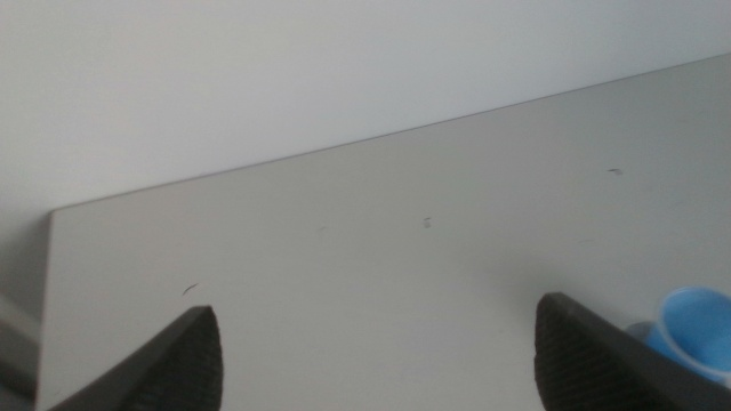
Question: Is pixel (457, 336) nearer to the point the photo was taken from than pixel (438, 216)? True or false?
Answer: True.

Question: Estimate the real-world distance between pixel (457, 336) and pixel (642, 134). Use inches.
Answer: 13.7

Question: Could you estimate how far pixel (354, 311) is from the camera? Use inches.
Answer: 19.2

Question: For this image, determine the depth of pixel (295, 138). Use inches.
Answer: 23.7

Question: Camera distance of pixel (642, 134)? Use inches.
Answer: 24.0

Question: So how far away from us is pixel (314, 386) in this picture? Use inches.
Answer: 17.5

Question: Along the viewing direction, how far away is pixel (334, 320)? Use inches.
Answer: 19.0

